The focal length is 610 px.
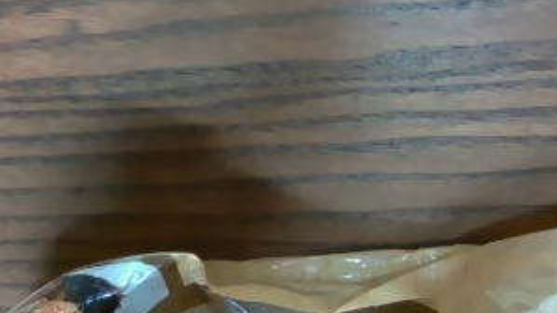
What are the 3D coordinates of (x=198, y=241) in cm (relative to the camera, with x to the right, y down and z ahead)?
(-2.3, 2.4, 17.1)

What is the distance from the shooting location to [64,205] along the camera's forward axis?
0.560 ft

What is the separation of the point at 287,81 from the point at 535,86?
6.4 centimetres

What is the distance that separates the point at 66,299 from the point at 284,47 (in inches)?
3.26

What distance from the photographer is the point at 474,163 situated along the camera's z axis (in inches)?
6.46

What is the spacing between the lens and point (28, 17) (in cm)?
16.2

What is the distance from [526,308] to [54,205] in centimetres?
12.7

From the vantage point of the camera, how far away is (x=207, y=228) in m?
0.17

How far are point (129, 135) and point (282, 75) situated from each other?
0.04 metres

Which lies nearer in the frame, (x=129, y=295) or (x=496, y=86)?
(x=129, y=295)

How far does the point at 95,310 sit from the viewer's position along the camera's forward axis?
13.7cm

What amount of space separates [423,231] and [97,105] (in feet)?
0.32

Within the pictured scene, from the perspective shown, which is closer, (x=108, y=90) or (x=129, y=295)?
(x=129, y=295)

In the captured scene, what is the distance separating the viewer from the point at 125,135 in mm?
166

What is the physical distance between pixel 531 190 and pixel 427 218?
0.094ft

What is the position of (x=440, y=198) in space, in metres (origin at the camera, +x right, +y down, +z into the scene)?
(0.044, 0.012, 0.166)

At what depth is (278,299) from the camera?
5.87 inches

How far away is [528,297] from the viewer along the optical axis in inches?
5.45

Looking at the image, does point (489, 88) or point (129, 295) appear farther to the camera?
point (489, 88)

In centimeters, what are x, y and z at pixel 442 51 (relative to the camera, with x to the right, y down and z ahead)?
(4.2, -2.7, 15.9)

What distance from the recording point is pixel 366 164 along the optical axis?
16.5 centimetres
